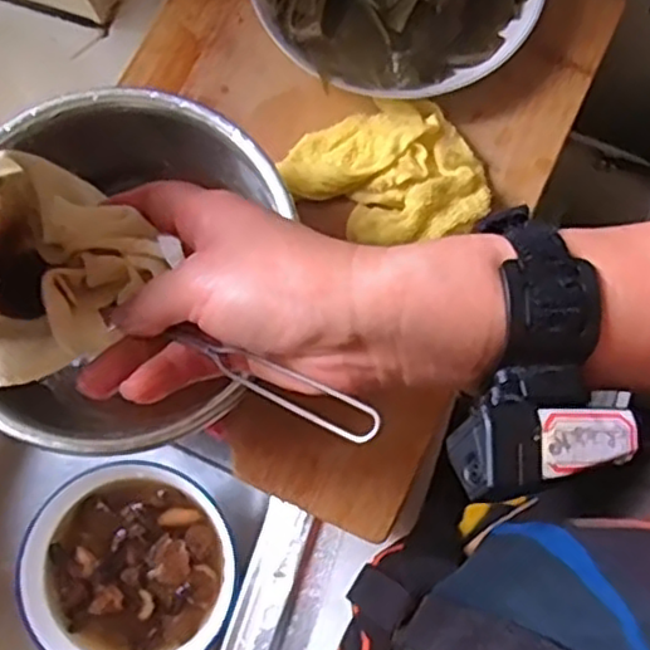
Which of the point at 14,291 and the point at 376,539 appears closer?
the point at 14,291

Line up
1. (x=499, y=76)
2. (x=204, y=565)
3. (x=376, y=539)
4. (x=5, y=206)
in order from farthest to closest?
(x=204, y=565) > (x=499, y=76) > (x=376, y=539) > (x=5, y=206)

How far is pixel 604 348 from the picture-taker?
11.30 inches

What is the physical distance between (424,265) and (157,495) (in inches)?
18.25

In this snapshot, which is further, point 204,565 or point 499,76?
point 204,565

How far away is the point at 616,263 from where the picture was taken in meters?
0.281

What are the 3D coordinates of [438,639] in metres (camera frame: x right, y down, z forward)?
(0.043, 0.118, 0.292)

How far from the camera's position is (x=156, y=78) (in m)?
0.585

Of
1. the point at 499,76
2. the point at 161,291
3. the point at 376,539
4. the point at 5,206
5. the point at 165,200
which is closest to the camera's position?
the point at 161,291

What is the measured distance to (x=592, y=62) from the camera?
1.878ft

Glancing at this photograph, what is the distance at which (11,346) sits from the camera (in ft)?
1.222

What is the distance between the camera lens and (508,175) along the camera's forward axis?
557 millimetres

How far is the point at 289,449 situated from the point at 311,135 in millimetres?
223

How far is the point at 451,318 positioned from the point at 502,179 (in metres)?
0.309

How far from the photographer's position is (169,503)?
672 mm

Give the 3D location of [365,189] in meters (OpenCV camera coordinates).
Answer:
(0.029, -0.095, 0.545)

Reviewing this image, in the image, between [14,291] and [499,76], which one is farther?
[499,76]

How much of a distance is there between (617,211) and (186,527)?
48.3cm

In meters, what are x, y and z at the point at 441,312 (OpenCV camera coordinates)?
(0.041, -0.004, 0.274)

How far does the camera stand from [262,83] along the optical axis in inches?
22.93

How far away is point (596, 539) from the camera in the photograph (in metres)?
0.257

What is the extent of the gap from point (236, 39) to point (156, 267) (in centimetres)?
31.7

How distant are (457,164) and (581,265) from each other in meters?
0.267
